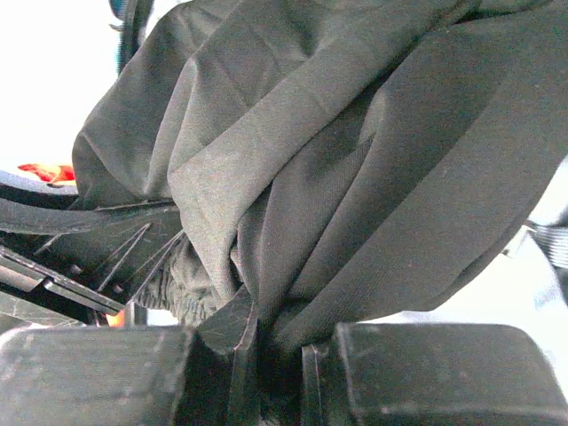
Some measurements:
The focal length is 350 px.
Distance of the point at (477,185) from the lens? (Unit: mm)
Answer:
122 millimetres
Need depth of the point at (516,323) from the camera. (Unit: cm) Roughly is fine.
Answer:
21 centimetres
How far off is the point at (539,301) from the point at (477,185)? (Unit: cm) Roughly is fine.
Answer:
13 centimetres
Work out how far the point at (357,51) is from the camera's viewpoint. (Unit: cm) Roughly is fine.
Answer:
14 centimetres
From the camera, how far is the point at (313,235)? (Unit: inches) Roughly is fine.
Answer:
4 inches
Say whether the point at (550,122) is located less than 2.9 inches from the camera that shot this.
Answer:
no
